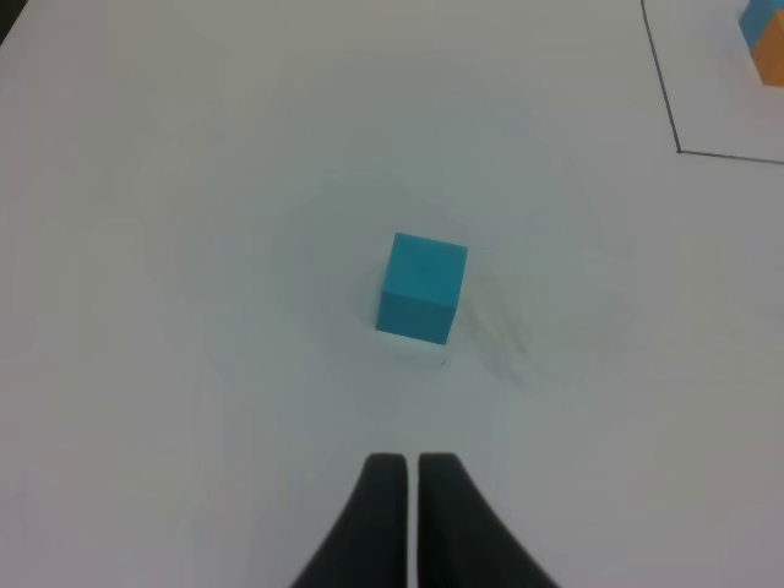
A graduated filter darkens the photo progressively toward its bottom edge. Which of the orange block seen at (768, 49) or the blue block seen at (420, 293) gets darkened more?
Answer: the blue block
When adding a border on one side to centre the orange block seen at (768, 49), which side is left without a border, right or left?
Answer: left
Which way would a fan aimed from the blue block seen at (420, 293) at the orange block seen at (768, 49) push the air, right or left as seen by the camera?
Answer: right
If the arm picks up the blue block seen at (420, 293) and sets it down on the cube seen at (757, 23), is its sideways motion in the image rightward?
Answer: yes
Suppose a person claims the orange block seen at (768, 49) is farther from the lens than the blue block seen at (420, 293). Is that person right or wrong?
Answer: right
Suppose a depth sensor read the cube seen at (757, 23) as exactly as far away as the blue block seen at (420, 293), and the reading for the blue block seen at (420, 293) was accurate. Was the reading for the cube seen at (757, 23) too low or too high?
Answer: too low
